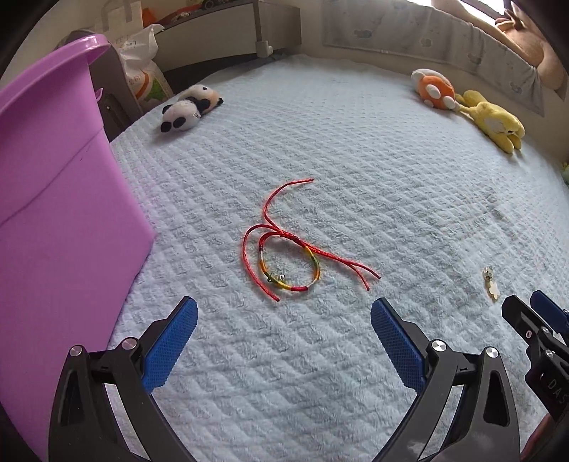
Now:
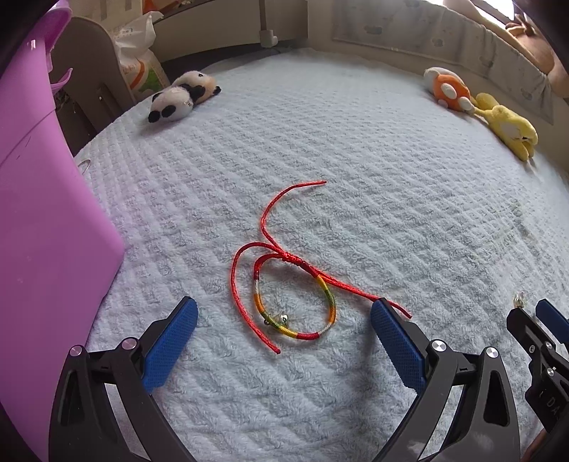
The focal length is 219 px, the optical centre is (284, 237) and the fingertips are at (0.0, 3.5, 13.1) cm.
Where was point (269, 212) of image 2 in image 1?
[269, 203]
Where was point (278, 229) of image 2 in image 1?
[276, 215]
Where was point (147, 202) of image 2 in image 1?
[170, 199]
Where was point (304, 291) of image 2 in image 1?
[296, 258]
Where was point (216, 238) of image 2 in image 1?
[230, 224]
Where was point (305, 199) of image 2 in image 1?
[296, 193]
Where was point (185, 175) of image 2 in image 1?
[200, 177]
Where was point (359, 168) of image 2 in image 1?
[340, 168]
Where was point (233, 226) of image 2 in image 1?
[243, 214]
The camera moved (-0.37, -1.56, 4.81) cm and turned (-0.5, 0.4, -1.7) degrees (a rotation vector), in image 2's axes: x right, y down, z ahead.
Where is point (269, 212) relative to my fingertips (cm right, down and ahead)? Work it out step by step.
Match in image 1: (269, 203)
Lens distortion: small
Without the rotation = (269, 203) rotated by (0.5, -0.4, 1.7) degrees = (268, 201)
Disparity in y = 201 - 212 = -11 px
Pixels from centre = 201 - 237 = -36 px
Depth = (focal length · move down - pixels from centre · move ahead) / disparity = (219 · (-1.56) - (-36) · 4.81) / (-11) = (-341.64 - (-173.16)) / (-11) = -168.48 / (-11) = 15.3 cm
Right of the camera = (x - centre x) · depth / focal length = (269 - 284) · 15.3 / 219 = -1.0 cm
Down from the camera = (y - centre y) · depth / focal length = (212 - 237) · 15.3 / 219 = -1.7 cm
From the fingertips = (right, down, depth) - fingertips = (-1.0, -1.7, 15.3) - (0.0, 3.5, 13.1) = (-1.0, -5.2, 2.2) cm
Would closing now pinch that exact spot? no
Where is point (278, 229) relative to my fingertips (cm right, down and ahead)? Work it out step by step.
Match in image 1: (276, 215)
Lens distortion: small
Without the rotation = (276, 215) rotated by (0.5, -0.4, 1.7) degrees = (275, 213)
Disparity in y = 213 - 229 = -16 px
Pixels from centre = 213 - 237 = -24 px
Depth = (focal length · move down - pixels from centre · move ahead) / disparity = (219 · (-1.56) - (-24) · 4.81) / (-16) = (-341.64 - (-115.44)) / (-16) = -226.2 / (-16) = 14.1 cm
Right of the camera = (x - centre x) · depth / focal length = (278 - 284) · 14.1 / 219 = -0.4 cm
Down from the camera = (y - centre y) · depth / focal length = (229 - 237) · 14.1 / 219 = -0.5 cm
From the fingertips = (right, down, depth) - fingertips = (-0.4, -0.5, 14.1) - (0.0, 3.5, 13.1) = (-0.4, -4.0, 1.0) cm
Would closing now pinch that exact spot? no
